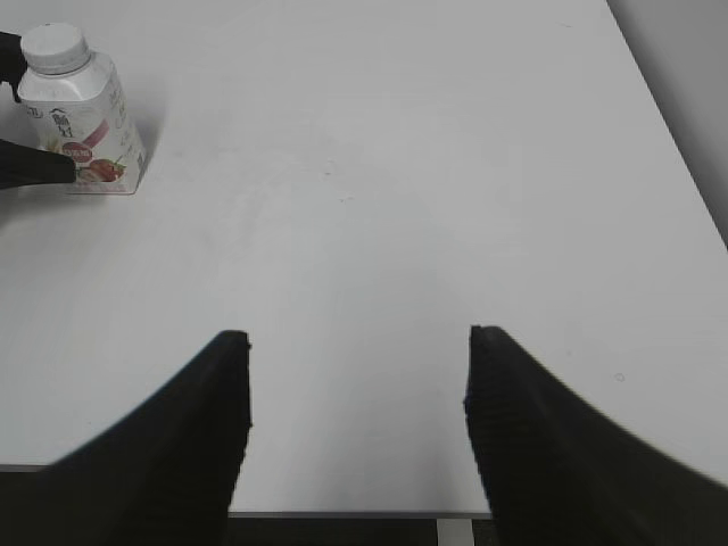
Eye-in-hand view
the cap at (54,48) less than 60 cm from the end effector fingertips yes
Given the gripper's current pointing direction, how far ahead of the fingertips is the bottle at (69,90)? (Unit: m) Looks like 0.283 m.
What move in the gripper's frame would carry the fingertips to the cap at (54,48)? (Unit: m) The fingertips will meet the cap at (54,48) after a gripper-frame move of 0.188 m left, 0.044 m up and 0.281 m forward.
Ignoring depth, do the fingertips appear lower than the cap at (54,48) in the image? Yes.
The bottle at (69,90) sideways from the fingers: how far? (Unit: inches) 7.3 in left to line up with the bottle at (69,90).
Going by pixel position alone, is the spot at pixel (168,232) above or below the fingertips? In the shot, the spot at pixel (168,232) is above the fingertips.
